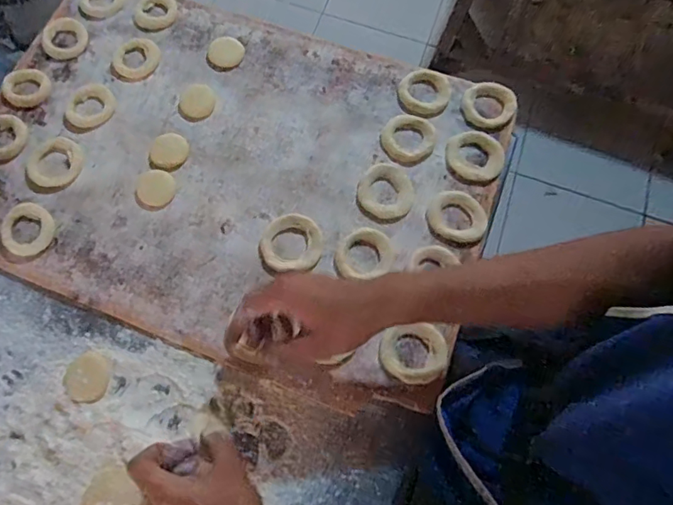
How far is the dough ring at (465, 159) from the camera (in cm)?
56.7
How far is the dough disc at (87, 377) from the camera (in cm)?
50.8
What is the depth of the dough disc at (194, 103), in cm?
61.3
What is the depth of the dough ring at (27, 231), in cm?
55.2
